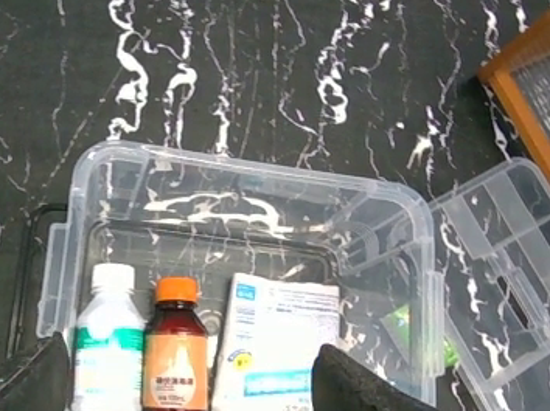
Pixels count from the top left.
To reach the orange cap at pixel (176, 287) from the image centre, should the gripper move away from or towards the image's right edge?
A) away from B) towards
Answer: A)
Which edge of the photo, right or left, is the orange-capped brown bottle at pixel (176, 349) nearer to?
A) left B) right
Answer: A)
